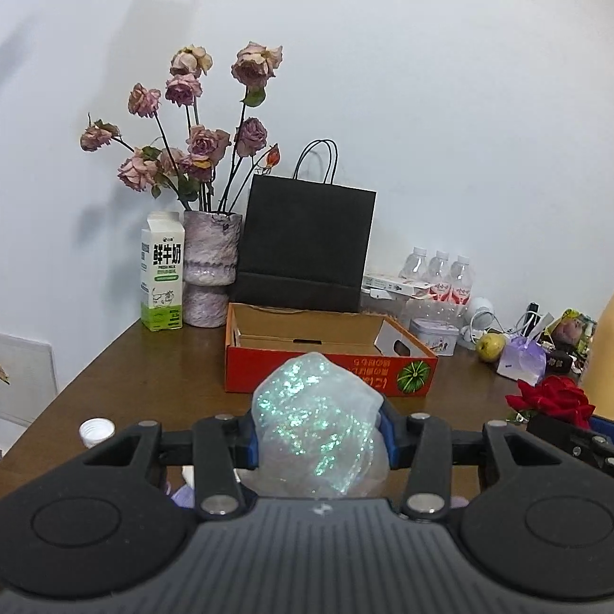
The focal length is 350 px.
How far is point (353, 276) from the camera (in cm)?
73.0
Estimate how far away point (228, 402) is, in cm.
46.4
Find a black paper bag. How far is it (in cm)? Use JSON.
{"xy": [304, 246], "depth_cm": 70.9}
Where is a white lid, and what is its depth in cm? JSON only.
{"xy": [97, 430], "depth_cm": 31.3}
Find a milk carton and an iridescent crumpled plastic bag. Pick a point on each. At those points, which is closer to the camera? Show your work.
Milk carton: at (163, 279), depth ≈ 64.2 cm
Iridescent crumpled plastic bag: at (319, 428), depth ≈ 11.5 cm
Compare the depths: 11.5 < 64.2
Closer: iridescent crumpled plastic bag
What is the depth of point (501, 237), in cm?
87.1
